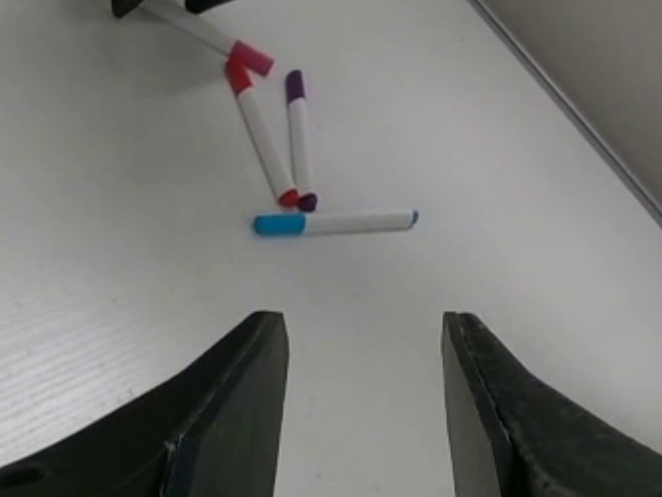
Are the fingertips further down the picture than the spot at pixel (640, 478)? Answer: No.
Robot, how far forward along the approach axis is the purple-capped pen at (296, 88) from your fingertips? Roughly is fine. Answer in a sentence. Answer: The forward offset of the purple-capped pen at (296, 88) from the gripper's fingertips along the gripper's axis is 14 inches.
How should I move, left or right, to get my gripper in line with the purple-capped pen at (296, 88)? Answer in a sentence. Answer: To reach the purple-capped pen at (296, 88), the hand has to go left.
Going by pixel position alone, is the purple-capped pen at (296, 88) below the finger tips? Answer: No.
